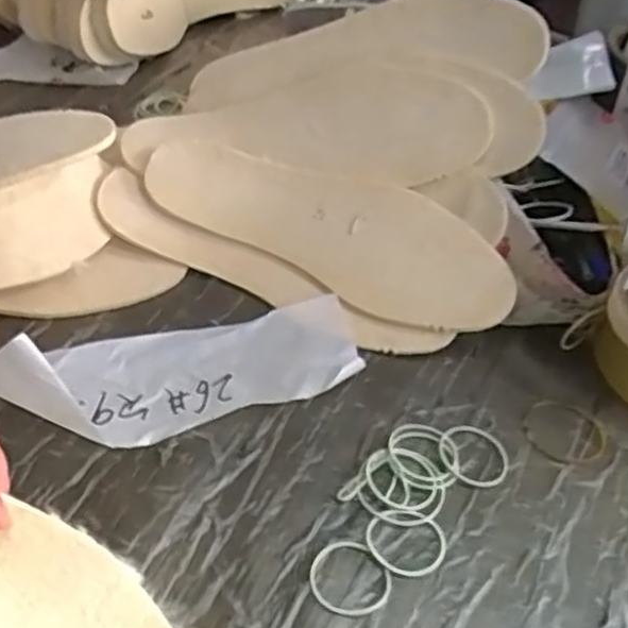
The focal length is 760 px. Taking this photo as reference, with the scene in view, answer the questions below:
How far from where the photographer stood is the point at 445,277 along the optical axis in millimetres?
526

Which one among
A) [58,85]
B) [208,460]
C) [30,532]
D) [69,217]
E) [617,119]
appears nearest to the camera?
[30,532]

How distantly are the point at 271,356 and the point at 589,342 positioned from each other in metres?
0.22

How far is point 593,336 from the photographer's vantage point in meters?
0.53

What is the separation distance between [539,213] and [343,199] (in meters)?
0.14

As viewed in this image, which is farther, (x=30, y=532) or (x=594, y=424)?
(x=594, y=424)

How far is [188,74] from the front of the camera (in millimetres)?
769

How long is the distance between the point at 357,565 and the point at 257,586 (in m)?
0.05

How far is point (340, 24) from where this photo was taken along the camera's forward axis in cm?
60.1

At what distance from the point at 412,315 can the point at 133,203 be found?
0.720ft

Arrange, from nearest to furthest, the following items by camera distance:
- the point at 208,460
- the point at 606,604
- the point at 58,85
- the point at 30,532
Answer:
the point at 30,532, the point at 606,604, the point at 208,460, the point at 58,85

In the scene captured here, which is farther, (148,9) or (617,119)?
(148,9)

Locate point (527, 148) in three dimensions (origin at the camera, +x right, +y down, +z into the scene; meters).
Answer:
(0.150, -0.117, 0.541)

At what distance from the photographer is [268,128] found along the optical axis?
0.58 meters

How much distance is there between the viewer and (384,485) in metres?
0.44

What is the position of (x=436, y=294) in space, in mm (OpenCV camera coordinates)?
(83, -13, 521)

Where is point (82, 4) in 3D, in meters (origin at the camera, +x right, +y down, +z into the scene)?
(-0.214, -0.285, 0.687)

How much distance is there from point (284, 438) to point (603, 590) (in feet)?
0.63

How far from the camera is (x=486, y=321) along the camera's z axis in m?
0.51

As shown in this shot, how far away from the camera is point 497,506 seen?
44.1 cm

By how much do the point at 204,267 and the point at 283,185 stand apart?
3.32 inches

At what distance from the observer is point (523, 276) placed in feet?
1.71

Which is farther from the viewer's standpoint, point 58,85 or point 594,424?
point 58,85
